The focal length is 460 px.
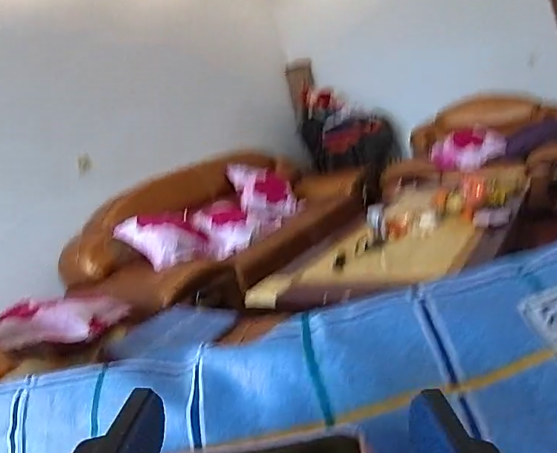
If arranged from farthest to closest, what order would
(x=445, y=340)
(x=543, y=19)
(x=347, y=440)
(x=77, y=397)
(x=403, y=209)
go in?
1. (x=543, y=19)
2. (x=403, y=209)
3. (x=77, y=397)
4. (x=445, y=340)
5. (x=347, y=440)

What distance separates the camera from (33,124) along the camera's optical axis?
236.3 centimetres

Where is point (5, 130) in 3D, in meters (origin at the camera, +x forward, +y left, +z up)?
(2.220, 1.531, 0.578)

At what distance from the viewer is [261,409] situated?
10.06 inches

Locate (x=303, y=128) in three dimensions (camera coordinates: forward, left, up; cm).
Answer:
(406.5, -22.2, 88.5)

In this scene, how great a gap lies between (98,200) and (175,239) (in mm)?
780

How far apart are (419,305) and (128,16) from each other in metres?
3.359

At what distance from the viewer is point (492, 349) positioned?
9.25 inches

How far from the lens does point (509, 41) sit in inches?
131.24

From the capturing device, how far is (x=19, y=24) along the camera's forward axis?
2.299 metres

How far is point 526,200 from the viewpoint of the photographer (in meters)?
1.840

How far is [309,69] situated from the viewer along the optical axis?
172.88 inches

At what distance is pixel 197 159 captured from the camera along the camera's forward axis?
132.56 inches

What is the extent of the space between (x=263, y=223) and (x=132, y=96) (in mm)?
1317

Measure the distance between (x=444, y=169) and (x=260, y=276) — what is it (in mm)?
1626

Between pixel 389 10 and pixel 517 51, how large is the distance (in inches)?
47.39

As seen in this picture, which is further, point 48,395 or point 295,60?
point 295,60

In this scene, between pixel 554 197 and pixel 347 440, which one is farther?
pixel 554 197

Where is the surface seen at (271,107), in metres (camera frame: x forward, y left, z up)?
(4.146, 0.066, 1.102)

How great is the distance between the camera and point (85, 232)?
2451 millimetres

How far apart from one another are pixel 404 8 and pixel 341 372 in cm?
420.1

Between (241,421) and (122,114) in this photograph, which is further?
(122,114)

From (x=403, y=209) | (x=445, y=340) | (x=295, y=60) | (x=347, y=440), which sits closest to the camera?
(x=347, y=440)
